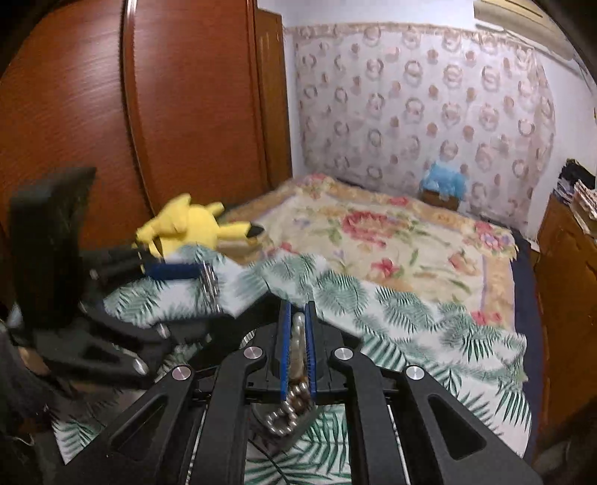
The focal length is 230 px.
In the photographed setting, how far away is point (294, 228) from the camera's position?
1.024 meters

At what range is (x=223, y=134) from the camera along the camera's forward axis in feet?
3.334

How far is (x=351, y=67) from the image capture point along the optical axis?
56.68 inches

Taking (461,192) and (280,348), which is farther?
(461,192)

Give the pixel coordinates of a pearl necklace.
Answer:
(297, 336)

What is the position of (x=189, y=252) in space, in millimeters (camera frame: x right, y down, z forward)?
(-226, 1, 445)

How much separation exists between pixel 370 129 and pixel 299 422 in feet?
6.655

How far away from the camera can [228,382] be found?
0.206ft

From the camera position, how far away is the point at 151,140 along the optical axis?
726 millimetres

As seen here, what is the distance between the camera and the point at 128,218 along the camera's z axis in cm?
78.9

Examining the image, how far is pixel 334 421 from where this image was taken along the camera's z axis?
185mm

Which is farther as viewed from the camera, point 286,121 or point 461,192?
point 286,121

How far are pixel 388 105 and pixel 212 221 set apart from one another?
1.649 metres

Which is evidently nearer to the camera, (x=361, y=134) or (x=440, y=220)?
(x=440, y=220)

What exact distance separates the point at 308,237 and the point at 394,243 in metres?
0.365

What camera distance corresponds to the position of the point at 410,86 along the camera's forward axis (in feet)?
4.201

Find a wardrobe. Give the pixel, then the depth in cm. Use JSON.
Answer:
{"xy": [149, 112], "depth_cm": 66.3}

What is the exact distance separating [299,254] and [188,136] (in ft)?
2.405

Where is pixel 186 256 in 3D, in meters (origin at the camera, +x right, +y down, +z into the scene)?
(-0.227, 0.011, 0.433)
